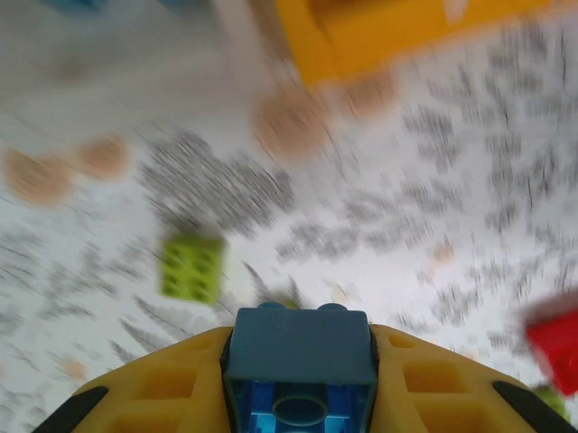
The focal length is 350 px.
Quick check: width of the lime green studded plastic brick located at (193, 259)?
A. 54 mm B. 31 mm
B

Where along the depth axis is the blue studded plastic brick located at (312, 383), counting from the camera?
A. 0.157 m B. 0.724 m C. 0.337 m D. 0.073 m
D

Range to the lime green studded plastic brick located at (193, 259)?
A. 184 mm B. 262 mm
A

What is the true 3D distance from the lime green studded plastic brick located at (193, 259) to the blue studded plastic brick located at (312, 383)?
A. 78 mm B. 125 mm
B

